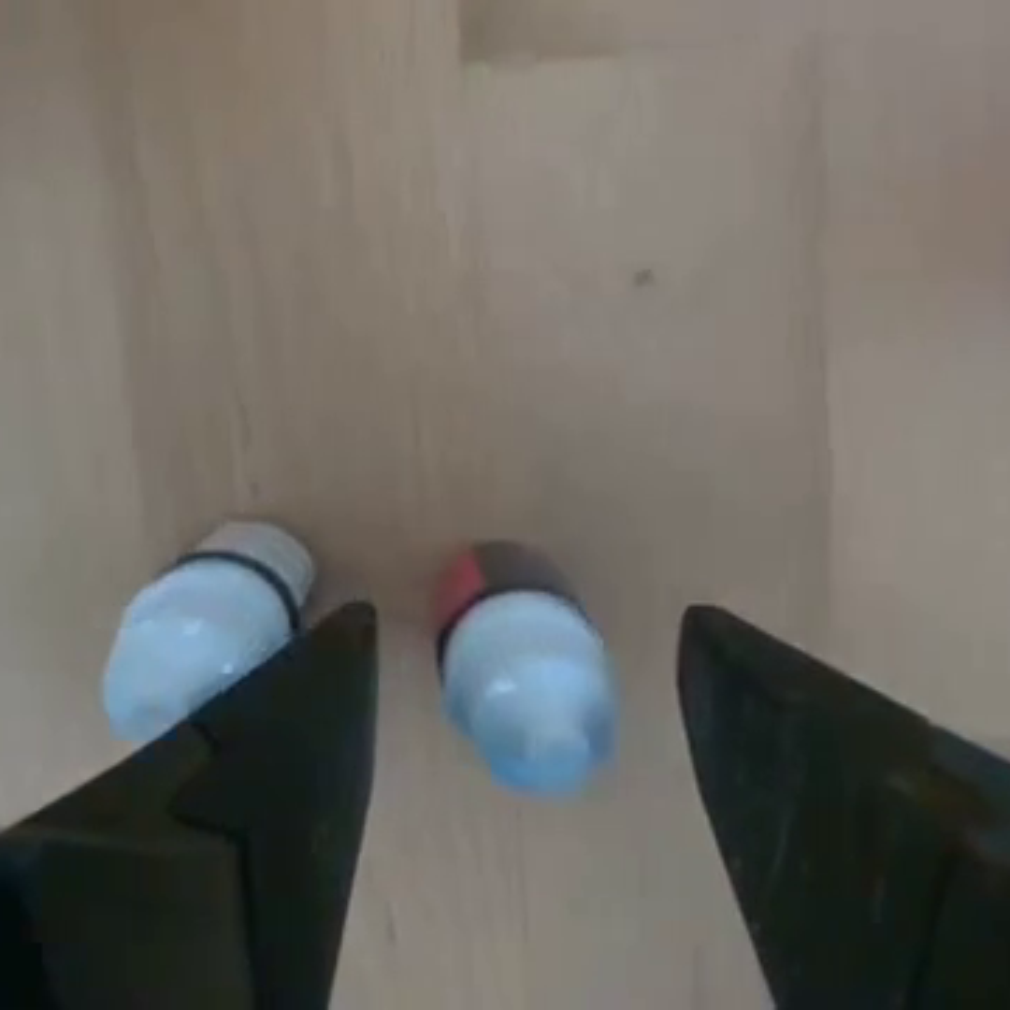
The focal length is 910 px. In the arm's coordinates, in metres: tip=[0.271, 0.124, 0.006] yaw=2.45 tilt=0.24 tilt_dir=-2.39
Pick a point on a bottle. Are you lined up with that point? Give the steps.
Bottle: at (523, 657)
Spot straight below the gripper: (538, 660)
Gap right in the picture: about -0.004 m
Gap up in the picture: about 0.005 m
Picture right, in the arm's axes = (cos(yaw), sin(yaw)) = (cos(2.45), sin(2.45)) = (-0.770, 0.638)
Picture up, in the arm's axes = (-sin(yaw), cos(yaw)) = (-0.638, -0.770)
Move = gap right * picture right + gap up * picture up = -0.004 * (-0.770, 0.638) + 0.005 * (-0.638, -0.770) = (0.000, -0.006) m
Target = tip + move = (0.271, 0.124) + (0.000, -0.006) = (0.271, 0.118) m
Length of the move = sqrt(0.000^2 + (-0.006)^2) = 0.006 m
Lined up (within 0.02 m)? 0.006 < 0.02, so yes
